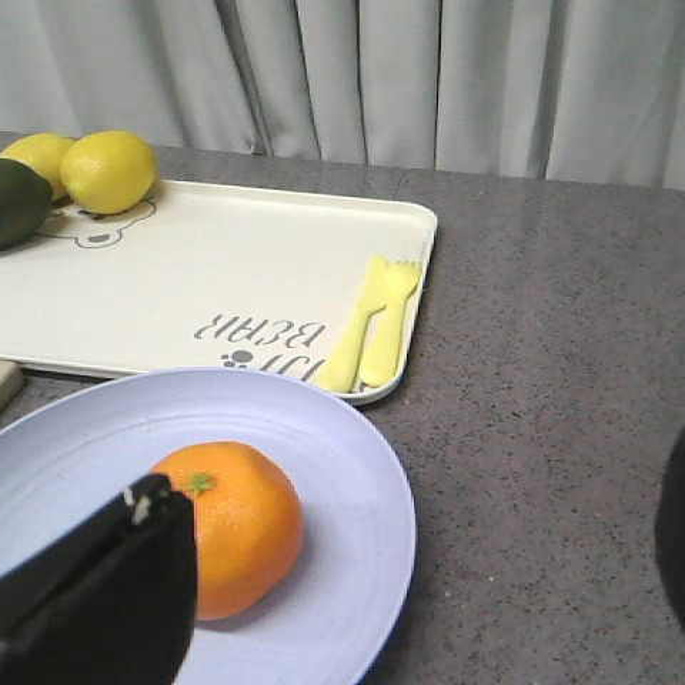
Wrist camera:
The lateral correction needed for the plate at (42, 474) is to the left.
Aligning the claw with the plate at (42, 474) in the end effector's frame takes 190 millimeters left and 126 millimeters down.
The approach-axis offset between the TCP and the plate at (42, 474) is 212 millimeters.
